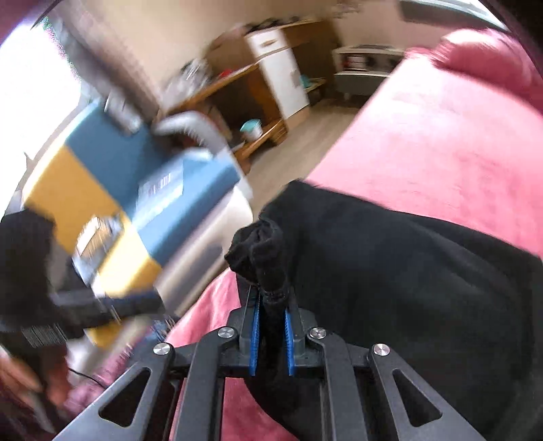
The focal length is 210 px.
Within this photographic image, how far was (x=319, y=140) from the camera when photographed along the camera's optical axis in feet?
3.508

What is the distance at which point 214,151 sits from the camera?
64.6 cm

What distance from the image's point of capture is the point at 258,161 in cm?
115.0

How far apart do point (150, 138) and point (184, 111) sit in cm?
25.8

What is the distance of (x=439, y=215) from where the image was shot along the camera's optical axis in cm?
14.5

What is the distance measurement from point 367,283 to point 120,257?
0.786 meters

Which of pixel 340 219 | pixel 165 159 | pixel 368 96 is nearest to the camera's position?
pixel 340 219

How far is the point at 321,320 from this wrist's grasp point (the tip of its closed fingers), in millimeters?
44

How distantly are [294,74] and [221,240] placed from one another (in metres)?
1.142

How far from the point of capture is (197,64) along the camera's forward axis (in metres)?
0.914

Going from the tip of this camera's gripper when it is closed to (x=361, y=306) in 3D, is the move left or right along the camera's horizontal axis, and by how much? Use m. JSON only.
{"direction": "right", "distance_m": 0.063}

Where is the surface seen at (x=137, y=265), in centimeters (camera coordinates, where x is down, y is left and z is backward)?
(8.9, 40.4, -54.6)

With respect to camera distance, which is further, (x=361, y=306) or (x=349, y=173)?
(x=349, y=173)

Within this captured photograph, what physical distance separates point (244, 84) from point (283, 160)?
19.27 inches

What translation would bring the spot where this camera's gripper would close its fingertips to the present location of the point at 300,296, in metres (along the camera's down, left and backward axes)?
(0.009, -0.023, -0.024)

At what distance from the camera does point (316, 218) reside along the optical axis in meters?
0.180

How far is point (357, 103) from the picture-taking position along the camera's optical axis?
3.902 feet

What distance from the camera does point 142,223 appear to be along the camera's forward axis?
67.0cm

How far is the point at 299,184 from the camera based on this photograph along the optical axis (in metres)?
0.218

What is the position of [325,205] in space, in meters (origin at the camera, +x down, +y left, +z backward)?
(-0.029, -0.052, -0.186)

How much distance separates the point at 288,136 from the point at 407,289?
1.282 metres

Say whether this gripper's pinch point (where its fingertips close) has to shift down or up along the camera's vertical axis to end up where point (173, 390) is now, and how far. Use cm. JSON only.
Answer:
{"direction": "down", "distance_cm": 2.0}

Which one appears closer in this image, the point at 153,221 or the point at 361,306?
the point at 361,306

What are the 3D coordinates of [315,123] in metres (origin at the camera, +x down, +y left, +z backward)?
(-0.731, -0.300, -1.193)

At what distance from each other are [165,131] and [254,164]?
56.5cm

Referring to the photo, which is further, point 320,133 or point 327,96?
point 327,96

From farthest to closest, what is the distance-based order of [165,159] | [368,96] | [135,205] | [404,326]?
[368,96] > [165,159] > [135,205] > [404,326]
